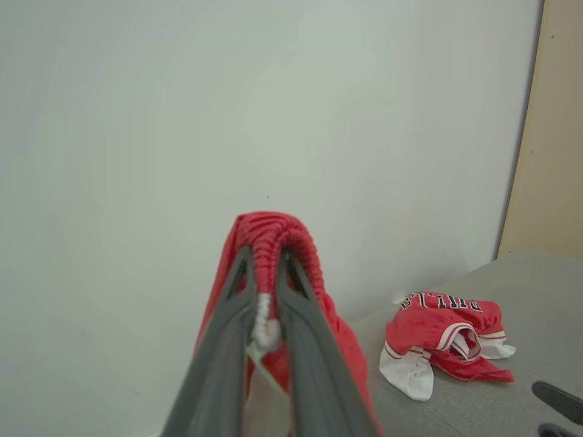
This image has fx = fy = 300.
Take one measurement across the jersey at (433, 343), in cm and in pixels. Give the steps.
Actual size ≈ 22.6 cm
Edge pixels: (380, 355), (503, 328)
Apparent size = √((503 - 380)² + (355 - 328)²) = 126 px
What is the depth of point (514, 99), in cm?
126.6
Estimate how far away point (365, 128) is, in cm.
81.8
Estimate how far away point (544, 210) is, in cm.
123.4
